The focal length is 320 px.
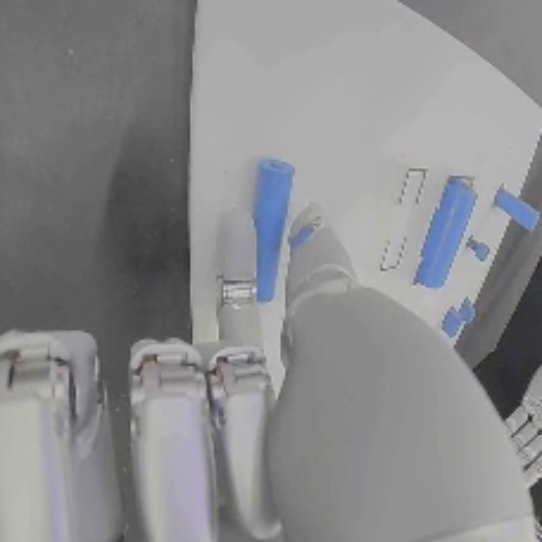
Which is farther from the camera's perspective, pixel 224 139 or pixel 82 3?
pixel 224 139

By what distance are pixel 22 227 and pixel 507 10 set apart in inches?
12.18

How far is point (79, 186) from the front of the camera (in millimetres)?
102

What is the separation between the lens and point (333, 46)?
0.124 metres

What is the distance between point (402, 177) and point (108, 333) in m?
0.174

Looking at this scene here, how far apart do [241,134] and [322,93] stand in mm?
40

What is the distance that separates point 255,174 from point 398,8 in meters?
0.098

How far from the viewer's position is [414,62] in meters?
0.151

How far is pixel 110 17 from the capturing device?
84 mm

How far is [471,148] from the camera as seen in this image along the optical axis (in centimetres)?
21.1

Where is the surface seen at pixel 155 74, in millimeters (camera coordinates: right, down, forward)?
(-40, -54, 100)

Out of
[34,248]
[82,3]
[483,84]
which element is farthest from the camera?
[483,84]

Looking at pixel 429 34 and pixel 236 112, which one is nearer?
pixel 236 112

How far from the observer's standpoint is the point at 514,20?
0.182m

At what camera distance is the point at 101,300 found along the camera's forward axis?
0.404ft

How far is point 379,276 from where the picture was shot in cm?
20.3

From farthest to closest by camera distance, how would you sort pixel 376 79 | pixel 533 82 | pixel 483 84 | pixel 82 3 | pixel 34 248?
pixel 533 82 → pixel 483 84 → pixel 376 79 → pixel 34 248 → pixel 82 3

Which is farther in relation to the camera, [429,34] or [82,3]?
[429,34]

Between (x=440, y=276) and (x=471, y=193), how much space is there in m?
0.052

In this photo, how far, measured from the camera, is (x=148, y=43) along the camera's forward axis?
94 mm

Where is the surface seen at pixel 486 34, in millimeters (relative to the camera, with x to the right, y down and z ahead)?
(146, -138, 172)

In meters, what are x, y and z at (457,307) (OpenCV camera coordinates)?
(0.217, 0.032, 0.333)

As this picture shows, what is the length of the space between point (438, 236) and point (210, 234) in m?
0.147
